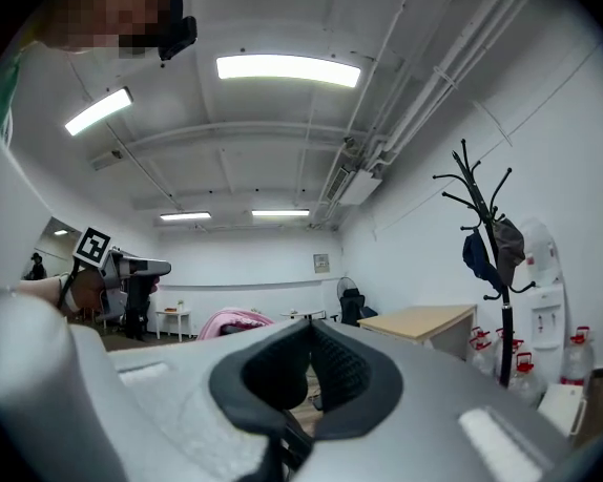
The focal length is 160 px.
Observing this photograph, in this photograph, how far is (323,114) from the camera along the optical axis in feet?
6.79

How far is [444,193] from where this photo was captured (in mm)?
542

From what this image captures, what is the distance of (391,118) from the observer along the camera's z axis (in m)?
1.89

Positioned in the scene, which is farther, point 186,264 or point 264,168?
point 186,264

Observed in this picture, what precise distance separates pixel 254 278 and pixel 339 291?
2422 mm

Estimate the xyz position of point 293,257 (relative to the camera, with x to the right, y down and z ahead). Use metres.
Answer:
(-0.243, 0.513, 4.808)

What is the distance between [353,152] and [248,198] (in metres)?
2.61

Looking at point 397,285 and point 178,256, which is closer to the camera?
point 397,285

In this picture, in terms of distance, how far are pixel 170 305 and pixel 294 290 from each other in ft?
12.74

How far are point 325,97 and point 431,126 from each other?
1563mm

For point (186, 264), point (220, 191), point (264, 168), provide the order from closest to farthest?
point (264, 168) < point (220, 191) < point (186, 264)

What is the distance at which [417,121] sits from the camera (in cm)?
131.2

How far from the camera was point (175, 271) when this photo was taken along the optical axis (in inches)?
163.54

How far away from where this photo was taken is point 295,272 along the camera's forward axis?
4685 mm

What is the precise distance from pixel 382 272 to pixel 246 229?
4.00 meters

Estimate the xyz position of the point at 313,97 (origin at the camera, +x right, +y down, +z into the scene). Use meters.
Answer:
(0.141, -2.031, 1.777)

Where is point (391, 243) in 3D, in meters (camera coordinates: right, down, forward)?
(1.668, 0.037, 2.683)

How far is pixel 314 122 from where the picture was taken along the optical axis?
7.181 ft

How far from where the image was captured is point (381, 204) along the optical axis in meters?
2.92

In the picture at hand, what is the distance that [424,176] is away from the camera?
181.7cm

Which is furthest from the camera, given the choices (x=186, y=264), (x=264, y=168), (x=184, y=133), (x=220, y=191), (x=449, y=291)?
(x=186, y=264)

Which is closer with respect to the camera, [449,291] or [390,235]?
[449,291]

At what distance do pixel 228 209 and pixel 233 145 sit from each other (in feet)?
7.02
